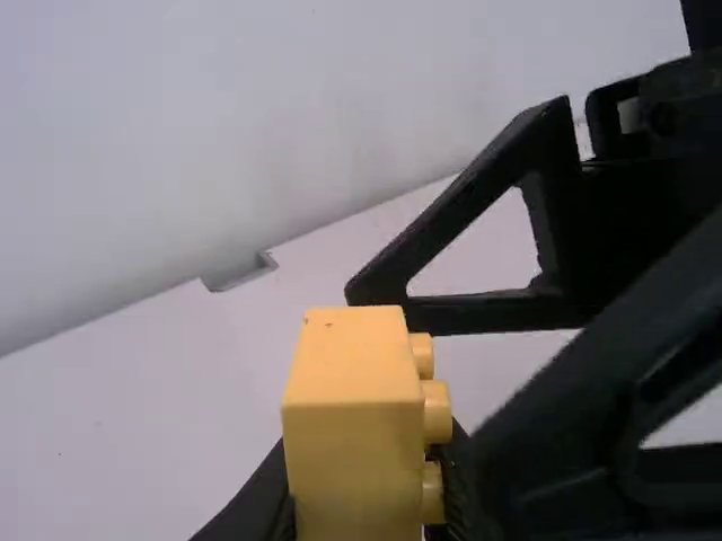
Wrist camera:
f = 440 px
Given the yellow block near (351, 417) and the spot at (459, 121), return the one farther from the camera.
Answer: the spot at (459, 121)
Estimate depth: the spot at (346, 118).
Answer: about 17.4 inches
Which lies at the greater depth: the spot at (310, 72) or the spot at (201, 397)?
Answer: the spot at (310, 72)
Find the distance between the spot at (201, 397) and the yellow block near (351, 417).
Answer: about 10.9 inches
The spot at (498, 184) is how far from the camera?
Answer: about 4.5 inches
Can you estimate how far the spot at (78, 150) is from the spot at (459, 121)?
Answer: about 16.1 inches
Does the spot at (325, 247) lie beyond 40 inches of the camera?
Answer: no
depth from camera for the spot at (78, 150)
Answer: about 12.4 inches
